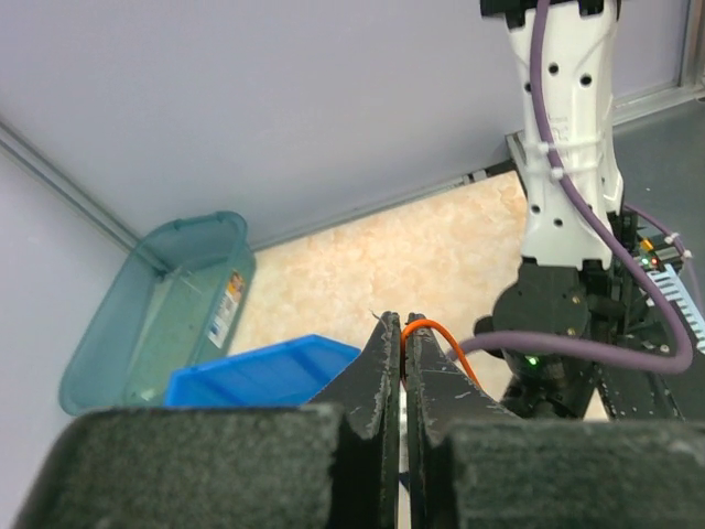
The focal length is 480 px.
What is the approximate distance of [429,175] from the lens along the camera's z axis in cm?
84.3

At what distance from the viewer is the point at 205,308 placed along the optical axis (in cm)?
85.5

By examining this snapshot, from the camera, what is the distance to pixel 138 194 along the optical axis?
87.1cm

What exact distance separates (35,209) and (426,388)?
883 mm

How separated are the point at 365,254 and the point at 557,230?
1.530ft

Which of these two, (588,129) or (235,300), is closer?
(588,129)

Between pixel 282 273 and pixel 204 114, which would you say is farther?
pixel 282 273

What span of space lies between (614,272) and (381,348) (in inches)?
11.28

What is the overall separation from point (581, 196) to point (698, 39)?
0.561 meters

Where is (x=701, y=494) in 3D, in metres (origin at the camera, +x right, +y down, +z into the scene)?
(0.022, 0.015, 0.028)

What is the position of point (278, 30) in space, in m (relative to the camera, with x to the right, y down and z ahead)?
(-0.099, -0.318, 0.658)

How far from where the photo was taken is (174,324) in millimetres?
860

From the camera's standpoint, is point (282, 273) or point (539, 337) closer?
point (539, 337)

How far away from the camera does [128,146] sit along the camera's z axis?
31.42 inches

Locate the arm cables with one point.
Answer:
(590, 345)

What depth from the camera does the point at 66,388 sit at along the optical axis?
74.2cm

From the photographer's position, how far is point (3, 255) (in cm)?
73.4

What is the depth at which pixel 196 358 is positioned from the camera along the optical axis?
0.690 m
